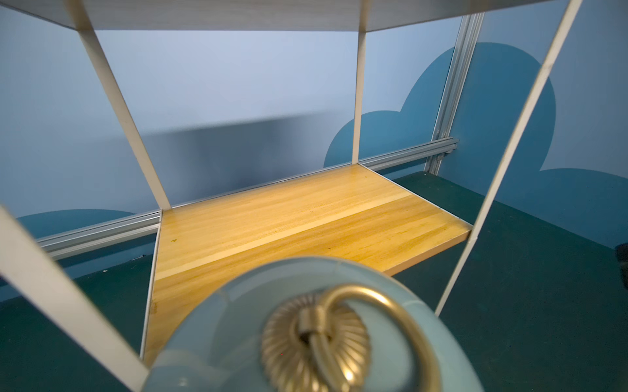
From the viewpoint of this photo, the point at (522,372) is 25 cm away.
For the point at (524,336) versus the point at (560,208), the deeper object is the point at (560,208).
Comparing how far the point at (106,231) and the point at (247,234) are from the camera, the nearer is the point at (247,234).
